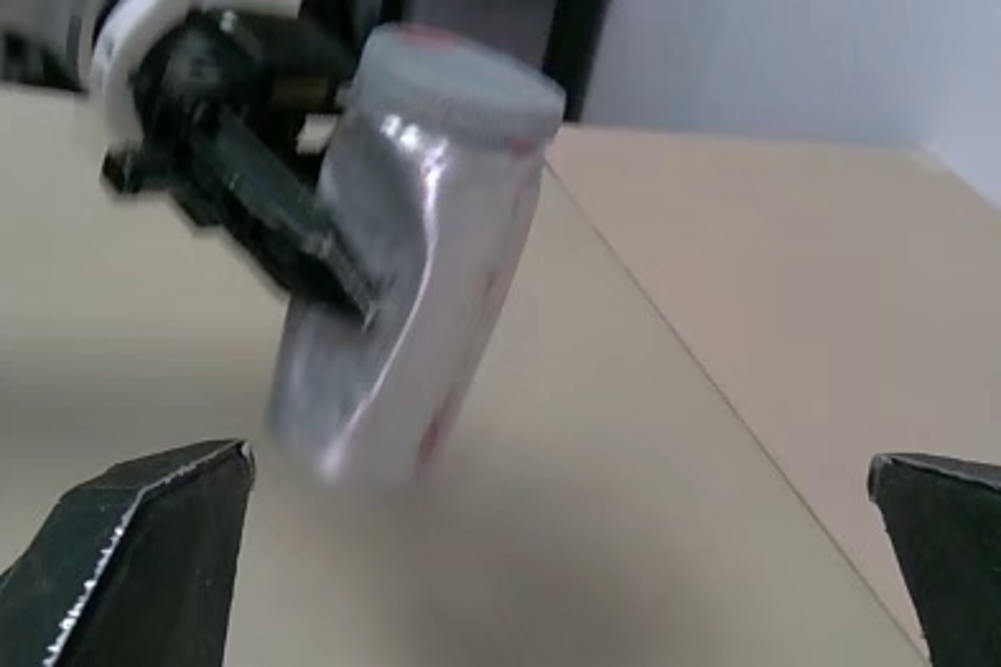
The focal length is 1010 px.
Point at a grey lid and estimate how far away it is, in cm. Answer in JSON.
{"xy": [447, 82], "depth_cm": 23.5}
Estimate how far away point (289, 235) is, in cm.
24.4
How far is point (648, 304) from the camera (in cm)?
56.3
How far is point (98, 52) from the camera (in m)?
0.279
